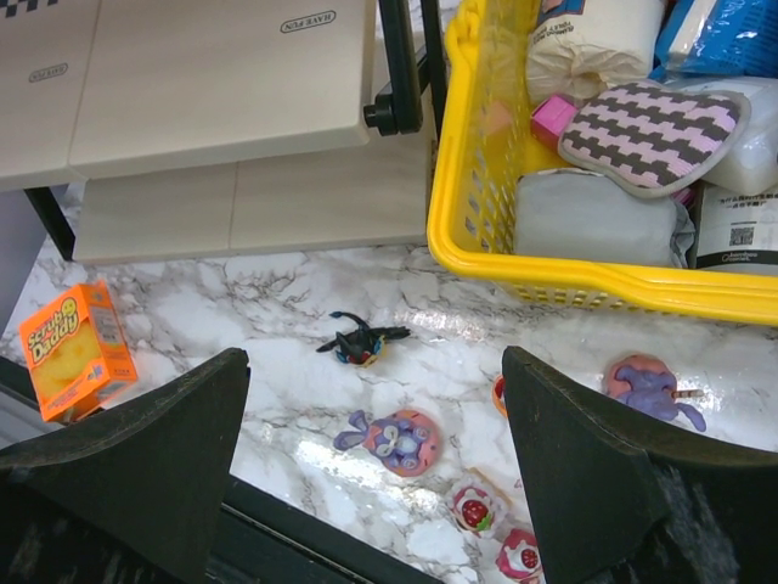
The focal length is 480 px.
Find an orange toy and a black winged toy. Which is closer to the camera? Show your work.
Orange toy: pixel (79, 361), depth ≈ 55.1 cm
Black winged toy: pixel (358, 347), depth ≈ 44.7 cm
Compare the depths: 44.7 < 55.1
Answer: black winged toy
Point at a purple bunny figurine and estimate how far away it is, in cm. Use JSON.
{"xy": [649, 396], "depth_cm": 37.8}
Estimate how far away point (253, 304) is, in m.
0.552
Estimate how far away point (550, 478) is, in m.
0.102
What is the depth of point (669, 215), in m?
0.350
